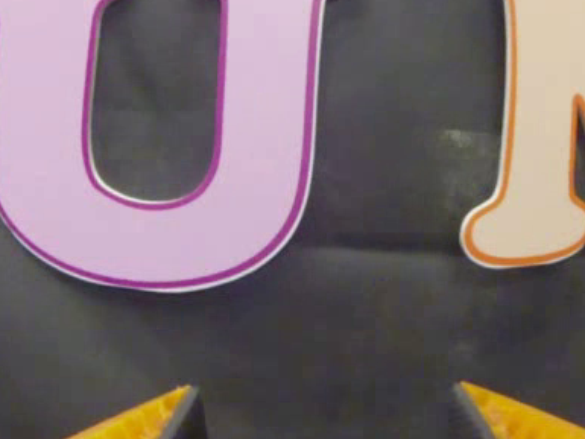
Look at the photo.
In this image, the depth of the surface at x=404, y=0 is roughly 12.4 inches.
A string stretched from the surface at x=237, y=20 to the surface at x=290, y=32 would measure 1.5 inches.
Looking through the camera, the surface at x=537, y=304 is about 13.8 inches away.
